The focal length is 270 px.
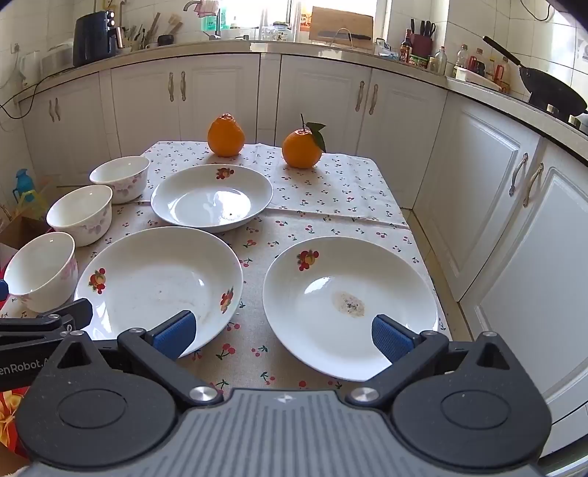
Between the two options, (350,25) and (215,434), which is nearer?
(215,434)

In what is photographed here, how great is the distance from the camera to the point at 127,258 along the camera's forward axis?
0.286 m

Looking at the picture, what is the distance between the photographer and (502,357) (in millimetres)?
60

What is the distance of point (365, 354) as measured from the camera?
0.241 meters

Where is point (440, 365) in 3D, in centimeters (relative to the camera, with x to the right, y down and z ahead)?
(5.2, 3.8, 7.5)

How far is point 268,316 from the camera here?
23.1 centimetres

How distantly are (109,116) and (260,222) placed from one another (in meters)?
1.281

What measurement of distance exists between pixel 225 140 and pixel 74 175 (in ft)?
4.726

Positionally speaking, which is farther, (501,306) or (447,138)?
(447,138)

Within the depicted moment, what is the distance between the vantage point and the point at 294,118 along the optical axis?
110.3cm

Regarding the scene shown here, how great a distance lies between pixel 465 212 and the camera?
2.857ft

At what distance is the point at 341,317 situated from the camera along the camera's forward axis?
0.889ft

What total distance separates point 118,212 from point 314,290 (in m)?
0.325

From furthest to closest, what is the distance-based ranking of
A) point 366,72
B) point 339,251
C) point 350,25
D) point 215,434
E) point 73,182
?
1. point 73,182
2. point 350,25
3. point 366,72
4. point 339,251
5. point 215,434

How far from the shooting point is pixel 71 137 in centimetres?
112.0

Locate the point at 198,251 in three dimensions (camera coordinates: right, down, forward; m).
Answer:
(-0.099, -0.001, 0.305)

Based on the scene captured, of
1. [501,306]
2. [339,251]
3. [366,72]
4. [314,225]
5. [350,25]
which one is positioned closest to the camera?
[339,251]

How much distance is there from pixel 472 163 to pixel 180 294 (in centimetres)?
104.1

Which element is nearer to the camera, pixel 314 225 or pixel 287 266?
pixel 287 266

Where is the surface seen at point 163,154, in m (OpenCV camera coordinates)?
(-0.281, -0.225, 0.562)

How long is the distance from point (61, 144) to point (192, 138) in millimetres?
905

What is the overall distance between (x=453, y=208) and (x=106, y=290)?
115.0cm

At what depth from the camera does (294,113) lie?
3.564 feet
